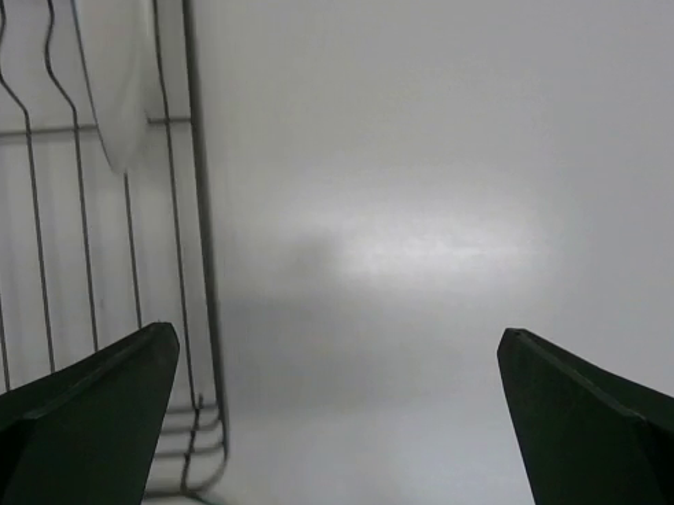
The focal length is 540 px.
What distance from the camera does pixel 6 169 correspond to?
0.373 metres

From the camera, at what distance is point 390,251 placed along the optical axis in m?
0.383

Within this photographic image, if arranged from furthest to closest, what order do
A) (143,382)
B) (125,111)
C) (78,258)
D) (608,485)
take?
(78,258) > (125,111) > (143,382) > (608,485)

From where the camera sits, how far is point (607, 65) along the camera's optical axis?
0.393 meters

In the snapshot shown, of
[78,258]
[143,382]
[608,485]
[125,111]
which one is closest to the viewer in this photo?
[608,485]

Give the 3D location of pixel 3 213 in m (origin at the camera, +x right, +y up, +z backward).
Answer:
(-0.230, 0.027, -0.372)

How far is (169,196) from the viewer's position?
0.377 m

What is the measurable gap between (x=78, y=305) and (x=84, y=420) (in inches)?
12.06

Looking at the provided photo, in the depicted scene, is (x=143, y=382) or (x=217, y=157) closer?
(x=143, y=382)

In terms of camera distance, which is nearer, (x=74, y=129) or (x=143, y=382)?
(x=143, y=382)

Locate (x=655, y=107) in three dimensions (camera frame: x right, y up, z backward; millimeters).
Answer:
(235, 107, -394)

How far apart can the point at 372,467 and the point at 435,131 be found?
24.4 centimetres

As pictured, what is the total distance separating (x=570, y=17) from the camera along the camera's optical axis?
39.3 centimetres

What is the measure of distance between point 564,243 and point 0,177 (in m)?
0.400

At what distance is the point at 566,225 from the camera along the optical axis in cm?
38.9

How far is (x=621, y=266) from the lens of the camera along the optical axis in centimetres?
39.1

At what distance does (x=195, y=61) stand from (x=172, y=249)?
133 millimetres

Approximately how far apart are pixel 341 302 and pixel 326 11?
0.207m

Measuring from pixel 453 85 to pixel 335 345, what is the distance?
0.204 m

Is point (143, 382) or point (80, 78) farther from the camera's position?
point (80, 78)

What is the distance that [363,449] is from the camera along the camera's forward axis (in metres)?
0.381

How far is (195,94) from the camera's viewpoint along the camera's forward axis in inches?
14.93

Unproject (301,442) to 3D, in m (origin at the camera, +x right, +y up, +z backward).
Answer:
(-0.025, -0.135, -0.379)
